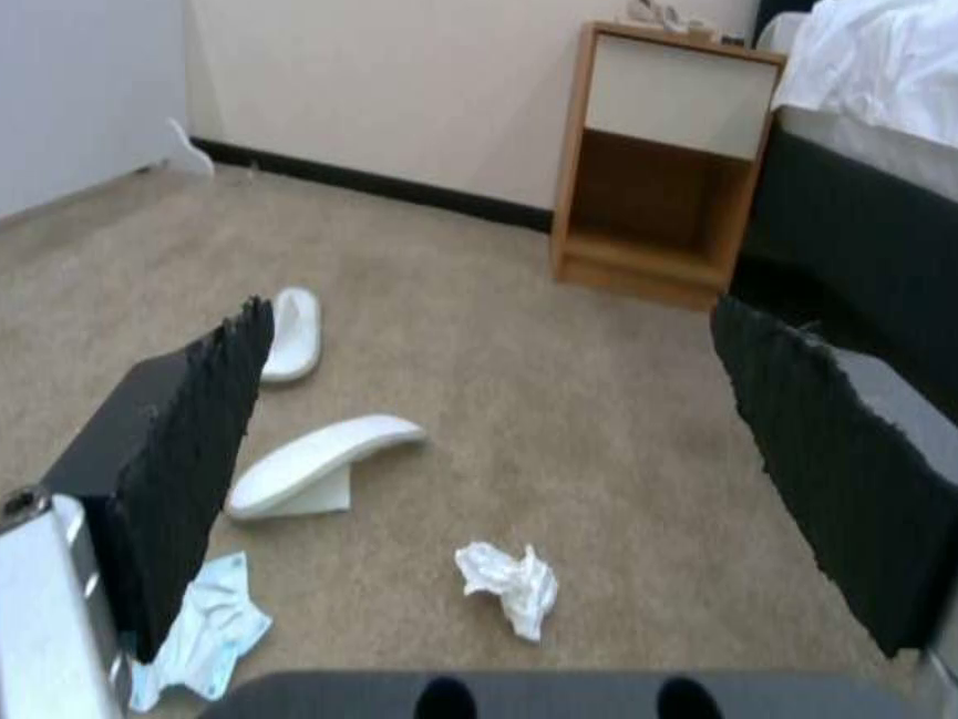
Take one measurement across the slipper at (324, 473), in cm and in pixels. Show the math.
Real span ≈ 24.7 cm
Edge pixels: (230, 517), (421, 428)
Span in pixels = √((421 - 230)² + (517 - 428)²) = 211 px
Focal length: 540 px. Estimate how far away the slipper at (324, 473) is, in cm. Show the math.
Distance from the camera = focal length · real span / span in pixels = 540 · 24.7 / 211 = 63.2 cm
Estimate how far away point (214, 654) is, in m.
0.46
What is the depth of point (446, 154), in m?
1.57
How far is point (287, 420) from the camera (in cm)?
75.4
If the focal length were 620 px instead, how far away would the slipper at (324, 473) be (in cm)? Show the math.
Distance from the camera = focal length · real span / span in pixels = 620 · 24.7 / 211 = 72.6 cm
